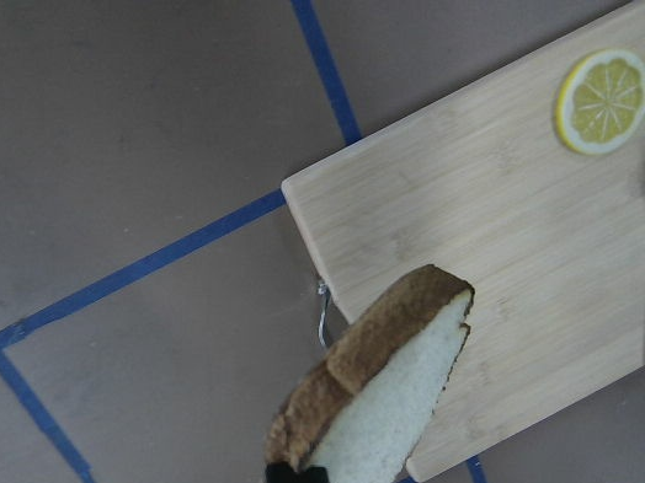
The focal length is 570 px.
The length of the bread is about seven centimetres.
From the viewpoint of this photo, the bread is sixteen centimetres away.
